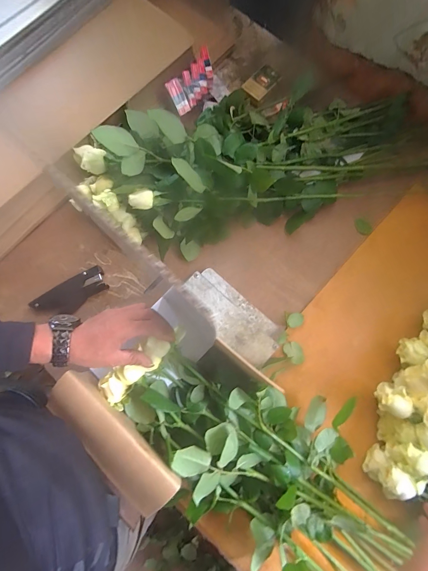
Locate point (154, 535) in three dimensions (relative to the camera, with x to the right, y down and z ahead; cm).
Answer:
(-23.2, 97.4, 113.5)

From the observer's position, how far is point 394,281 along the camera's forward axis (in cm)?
61.1

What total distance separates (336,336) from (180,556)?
1151mm

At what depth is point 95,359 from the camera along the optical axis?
0.398 metres

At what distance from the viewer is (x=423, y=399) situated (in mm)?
475

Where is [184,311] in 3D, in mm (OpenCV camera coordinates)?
(-51, 45, 503)

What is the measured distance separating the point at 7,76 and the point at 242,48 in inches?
21.43

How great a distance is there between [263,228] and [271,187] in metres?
0.087

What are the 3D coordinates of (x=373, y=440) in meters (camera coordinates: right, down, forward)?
(0.291, 0.284, 0.533)

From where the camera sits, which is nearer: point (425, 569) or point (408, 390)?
point (425, 569)

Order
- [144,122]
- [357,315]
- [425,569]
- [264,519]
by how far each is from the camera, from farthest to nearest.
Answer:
1. [357,315]
2. [144,122]
3. [264,519]
4. [425,569]

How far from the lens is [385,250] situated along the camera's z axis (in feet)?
2.033

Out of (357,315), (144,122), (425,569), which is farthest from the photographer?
(357,315)

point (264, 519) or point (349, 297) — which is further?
point (349, 297)

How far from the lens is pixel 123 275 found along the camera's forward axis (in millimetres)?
606

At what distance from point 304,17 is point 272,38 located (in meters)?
0.085

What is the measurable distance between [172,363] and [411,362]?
41.9cm

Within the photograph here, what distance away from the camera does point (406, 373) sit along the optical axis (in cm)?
50.2

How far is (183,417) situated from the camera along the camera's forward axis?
0.454 m

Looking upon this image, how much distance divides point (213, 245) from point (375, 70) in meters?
0.553

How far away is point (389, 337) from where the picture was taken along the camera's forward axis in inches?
22.89

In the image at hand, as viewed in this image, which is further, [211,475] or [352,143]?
[352,143]

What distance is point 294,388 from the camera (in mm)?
560
